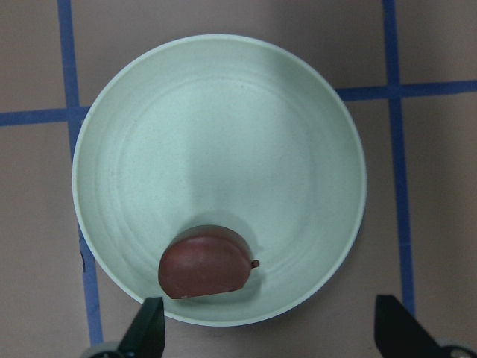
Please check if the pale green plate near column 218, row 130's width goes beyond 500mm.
Nope.
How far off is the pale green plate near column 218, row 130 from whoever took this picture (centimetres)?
Roughly 25.5cm from the viewpoint.
